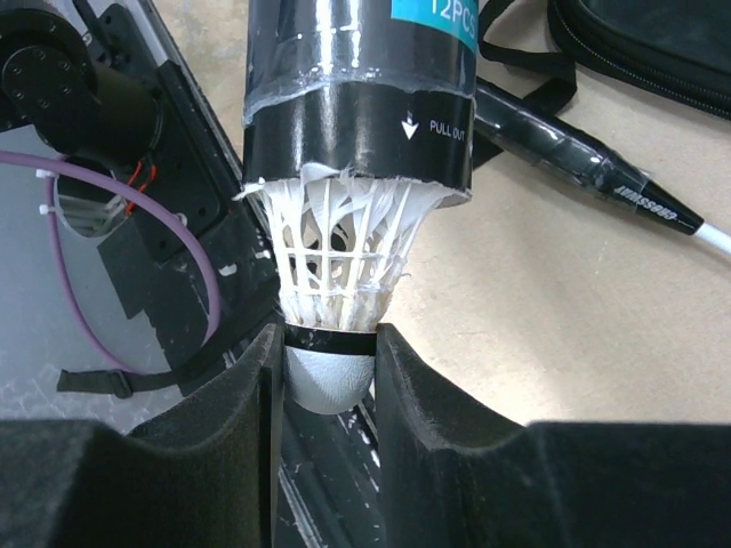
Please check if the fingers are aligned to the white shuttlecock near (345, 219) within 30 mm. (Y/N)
N
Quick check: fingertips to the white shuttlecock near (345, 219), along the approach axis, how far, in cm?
0.6 cm
